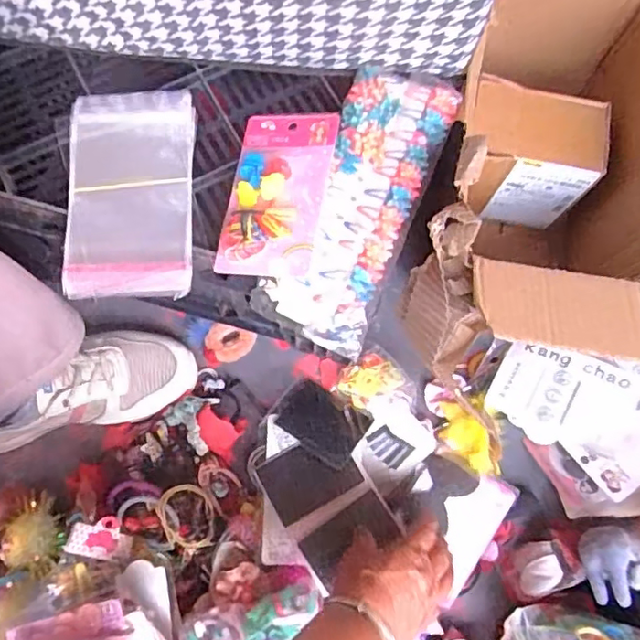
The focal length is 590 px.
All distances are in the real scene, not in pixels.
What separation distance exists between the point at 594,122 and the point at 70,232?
0.465 metres

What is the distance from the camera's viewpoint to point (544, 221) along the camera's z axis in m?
0.637

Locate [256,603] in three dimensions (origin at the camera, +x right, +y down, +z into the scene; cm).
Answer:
(-5.5, 24.8, 51.6)

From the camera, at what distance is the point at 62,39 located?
46.9 cm

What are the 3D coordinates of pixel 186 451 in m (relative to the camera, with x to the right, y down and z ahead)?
(-0.132, 0.129, 0.583)

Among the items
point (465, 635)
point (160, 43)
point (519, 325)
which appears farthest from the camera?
point (465, 635)

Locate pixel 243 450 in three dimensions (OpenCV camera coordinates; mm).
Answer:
(-76, 130, 591)

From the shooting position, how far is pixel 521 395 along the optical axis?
58.7cm

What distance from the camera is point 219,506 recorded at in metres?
0.574

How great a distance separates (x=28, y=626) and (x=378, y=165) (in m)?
0.466

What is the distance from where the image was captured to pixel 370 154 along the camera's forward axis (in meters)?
0.456

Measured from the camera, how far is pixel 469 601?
22.68 inches

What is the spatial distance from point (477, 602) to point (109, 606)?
338 mm

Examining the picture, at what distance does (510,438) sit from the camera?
0.617 m

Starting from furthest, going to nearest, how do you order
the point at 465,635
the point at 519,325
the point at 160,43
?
the point at 465,635 → the point at 160,43 → the point at 519,325

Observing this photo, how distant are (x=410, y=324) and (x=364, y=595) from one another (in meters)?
0.211

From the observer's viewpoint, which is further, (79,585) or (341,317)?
(79,585)

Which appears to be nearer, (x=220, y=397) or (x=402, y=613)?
(x=402, y=613)

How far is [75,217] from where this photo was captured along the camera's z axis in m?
0.454

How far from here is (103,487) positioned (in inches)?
22.57

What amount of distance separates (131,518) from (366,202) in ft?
1.195

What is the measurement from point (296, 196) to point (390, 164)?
8.0 cm
